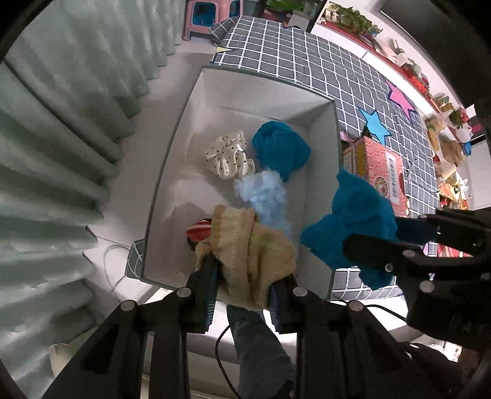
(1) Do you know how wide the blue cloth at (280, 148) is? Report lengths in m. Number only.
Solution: 0.090
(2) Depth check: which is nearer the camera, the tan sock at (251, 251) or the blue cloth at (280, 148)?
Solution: tan sock
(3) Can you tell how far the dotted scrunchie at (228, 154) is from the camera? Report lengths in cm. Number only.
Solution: 23.5
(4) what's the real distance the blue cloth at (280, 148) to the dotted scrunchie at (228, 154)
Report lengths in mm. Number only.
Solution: 80
